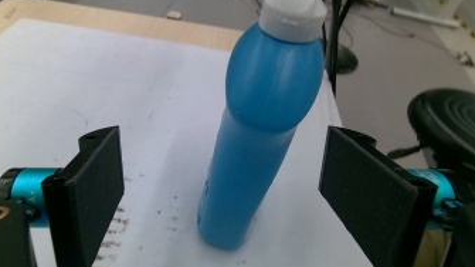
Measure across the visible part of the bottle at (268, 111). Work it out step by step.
Actual size ≈ 4.2 cm
Edge pixels: (225, 103), (302, 119)
Apparent size = √((302 − 225)² + (119 − 103)²) = 79 px
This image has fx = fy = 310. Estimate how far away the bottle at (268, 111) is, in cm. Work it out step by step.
Distance from the camera = focal length × actual size / apparent size = 310 × 4.2 / 79 = 16.5 cm
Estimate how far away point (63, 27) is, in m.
0.48
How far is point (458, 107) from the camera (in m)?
0.82
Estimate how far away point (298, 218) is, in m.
0.29
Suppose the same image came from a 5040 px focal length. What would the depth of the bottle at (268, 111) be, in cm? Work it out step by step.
Distance from the camera = focal length × actual size / apparent size = 5040 × 4.2 / 79 = 267.9 cm
